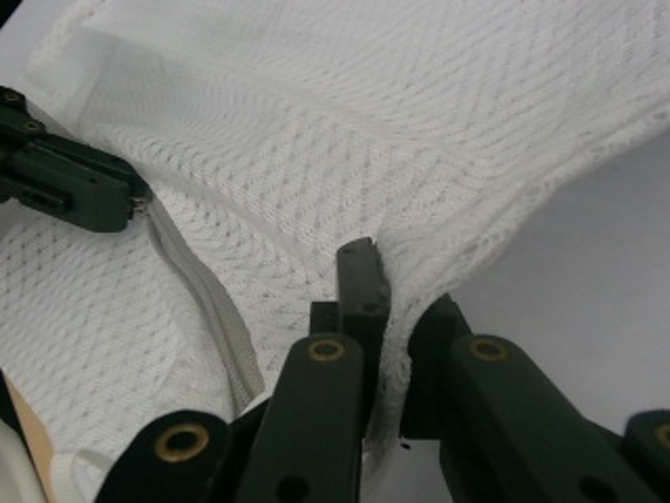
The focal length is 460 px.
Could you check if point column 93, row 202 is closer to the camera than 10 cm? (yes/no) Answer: No
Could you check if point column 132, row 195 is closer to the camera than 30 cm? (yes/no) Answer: Yes
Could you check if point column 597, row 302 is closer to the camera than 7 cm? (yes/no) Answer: No
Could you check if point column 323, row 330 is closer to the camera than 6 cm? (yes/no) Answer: No
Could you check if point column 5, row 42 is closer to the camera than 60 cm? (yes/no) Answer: Yes
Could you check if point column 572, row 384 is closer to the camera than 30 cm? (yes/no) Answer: Yes
